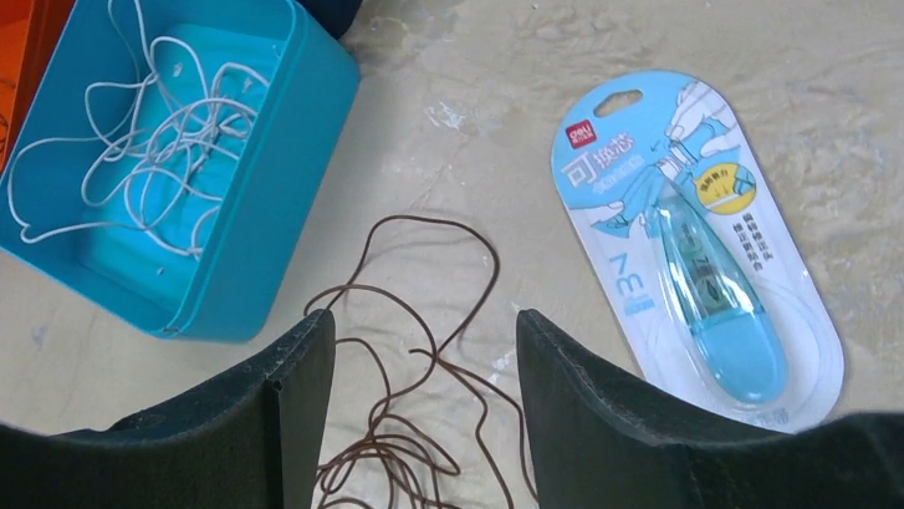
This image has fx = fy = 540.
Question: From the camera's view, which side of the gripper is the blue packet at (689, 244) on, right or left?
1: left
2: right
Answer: 2

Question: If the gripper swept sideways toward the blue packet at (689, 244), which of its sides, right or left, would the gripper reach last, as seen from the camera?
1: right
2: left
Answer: 1

